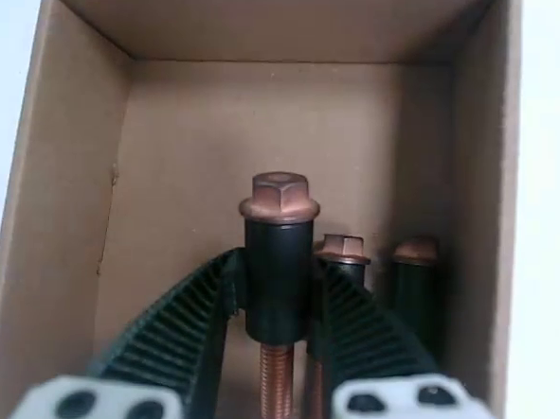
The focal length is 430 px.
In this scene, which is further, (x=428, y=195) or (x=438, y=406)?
(x=428, y=195)

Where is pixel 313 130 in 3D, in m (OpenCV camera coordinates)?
(0.014, -0.033, 0.176)

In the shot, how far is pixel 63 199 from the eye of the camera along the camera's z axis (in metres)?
0.167

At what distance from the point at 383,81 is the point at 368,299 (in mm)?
97

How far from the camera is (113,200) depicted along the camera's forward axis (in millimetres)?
192

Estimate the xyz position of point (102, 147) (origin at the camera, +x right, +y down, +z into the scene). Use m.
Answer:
(-0.076, -0.027, 0.186)

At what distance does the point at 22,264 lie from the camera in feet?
0.495

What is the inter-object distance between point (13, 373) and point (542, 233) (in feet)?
0.637

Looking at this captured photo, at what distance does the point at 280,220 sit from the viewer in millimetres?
119

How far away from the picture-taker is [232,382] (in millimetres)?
172

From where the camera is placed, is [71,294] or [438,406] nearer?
[438,406]

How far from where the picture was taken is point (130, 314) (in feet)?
0.605

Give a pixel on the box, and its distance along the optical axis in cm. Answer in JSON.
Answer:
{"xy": [73, 195], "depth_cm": 17.3}

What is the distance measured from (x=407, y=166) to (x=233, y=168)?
0.235 ft

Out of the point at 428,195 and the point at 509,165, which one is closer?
the point at 509,165

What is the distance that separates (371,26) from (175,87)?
0.091 metres

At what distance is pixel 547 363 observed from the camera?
0.493 feet

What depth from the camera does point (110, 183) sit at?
0.192m

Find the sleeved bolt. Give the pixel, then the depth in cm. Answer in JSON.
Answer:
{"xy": [278, 262], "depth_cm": 12.3}
